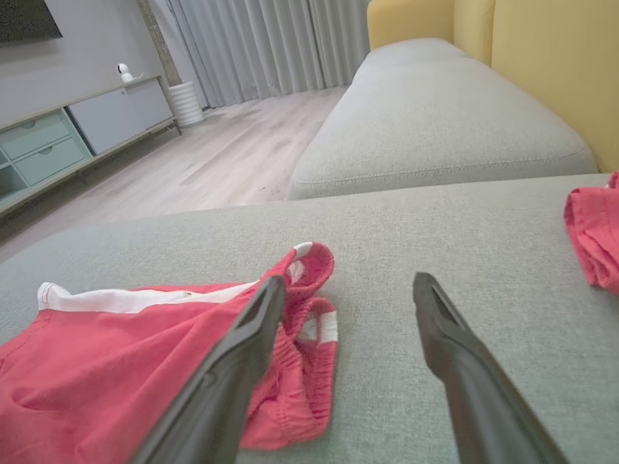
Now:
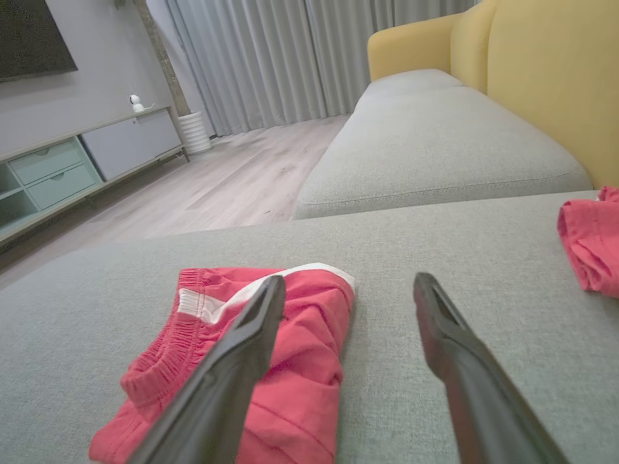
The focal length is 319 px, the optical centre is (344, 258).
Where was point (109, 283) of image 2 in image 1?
[95, 267]
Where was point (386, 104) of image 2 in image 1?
[386, 75]
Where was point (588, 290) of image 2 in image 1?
[594, 285]
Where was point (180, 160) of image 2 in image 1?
[172, 133]
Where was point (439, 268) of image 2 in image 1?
[439, 258]
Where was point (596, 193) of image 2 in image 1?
[604, 178]
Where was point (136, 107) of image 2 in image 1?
[124, 77]
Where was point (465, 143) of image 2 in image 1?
[467, 120]
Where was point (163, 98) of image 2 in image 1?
[153, 67]
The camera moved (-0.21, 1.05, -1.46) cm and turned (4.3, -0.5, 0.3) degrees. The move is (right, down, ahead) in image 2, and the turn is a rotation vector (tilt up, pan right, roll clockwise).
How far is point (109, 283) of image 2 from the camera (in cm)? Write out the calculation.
Match in image 1: (95, 267)
Lens distortion: small
Without the rotation = (95, 267) rotated by (-4.3, 0.5, -0.3) degrees = (98, 292)
Disparity in x = 98 − 109 = -11 px
Pixels from centre = 98 − 344 = -246 px
Depth = (focal length × move right − pixels from centre × move ahead) / disparity = (319 × (-0.21) − (-246) × (-1.46)) / (-11) = (-66.99 − 359.16) / (-11) = -426.15 / (-11) = 38.7 cm
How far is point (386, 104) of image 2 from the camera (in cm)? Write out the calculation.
Match in image 1: (386, 75)
Lens distortion: small
Without the rotation = (386, 75) rotated by (-4.3, 0.5, -0.3) degrees = (386, 105)
Disparity in y = 105 − 104 = 1 px, too small to triangulate
Estimated depth ≈ 121.7 cm
